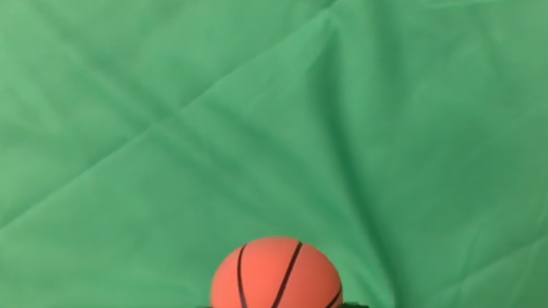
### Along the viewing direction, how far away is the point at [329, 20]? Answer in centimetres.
36.2cm

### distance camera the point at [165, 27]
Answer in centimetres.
38.0cm

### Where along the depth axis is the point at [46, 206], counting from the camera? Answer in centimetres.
40.3cm

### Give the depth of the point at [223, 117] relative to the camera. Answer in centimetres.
37.8cm

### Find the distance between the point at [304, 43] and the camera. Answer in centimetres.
36.6cm

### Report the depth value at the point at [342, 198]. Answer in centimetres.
37.0cm

